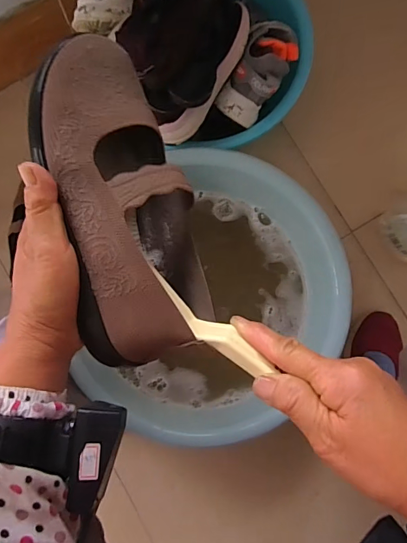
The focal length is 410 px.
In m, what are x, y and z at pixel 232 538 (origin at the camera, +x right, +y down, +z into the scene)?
(0.051, 0.486, 0.703)

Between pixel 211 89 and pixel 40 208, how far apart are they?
1.366 feet

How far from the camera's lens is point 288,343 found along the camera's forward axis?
0.266 metres

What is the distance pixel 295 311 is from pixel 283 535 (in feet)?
1.304

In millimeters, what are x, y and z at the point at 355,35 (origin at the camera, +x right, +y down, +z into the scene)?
(367, -567, 1046)

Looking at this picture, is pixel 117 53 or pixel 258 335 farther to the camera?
pixel 117 53

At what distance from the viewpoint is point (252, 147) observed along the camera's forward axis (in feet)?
2.756

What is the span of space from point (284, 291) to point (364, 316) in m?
0.167

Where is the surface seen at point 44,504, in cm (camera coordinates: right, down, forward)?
(-9.9, 14.6, 23.8)

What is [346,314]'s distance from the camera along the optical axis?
0.604 m

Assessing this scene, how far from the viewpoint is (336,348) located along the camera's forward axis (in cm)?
59.5

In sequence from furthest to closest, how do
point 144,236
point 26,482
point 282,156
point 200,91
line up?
1. point 282,156
2. point 200,91
3. point 144,236
4. point 26,482

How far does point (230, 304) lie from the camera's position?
678 millimetres

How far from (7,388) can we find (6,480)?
55 millimetres

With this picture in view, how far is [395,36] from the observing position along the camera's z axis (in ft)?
3.429

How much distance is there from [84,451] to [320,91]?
3.596ft

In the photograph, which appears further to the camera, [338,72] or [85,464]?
[338,72]

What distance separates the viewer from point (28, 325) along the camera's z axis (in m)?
0.263

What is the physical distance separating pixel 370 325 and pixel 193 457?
40.4 cm

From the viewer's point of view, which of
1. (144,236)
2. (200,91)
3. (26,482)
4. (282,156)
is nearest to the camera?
(26,482)

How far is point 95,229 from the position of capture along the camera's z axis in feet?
0.875

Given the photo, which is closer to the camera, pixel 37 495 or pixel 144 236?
pixel 37 495

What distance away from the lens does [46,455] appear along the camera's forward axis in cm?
25.7
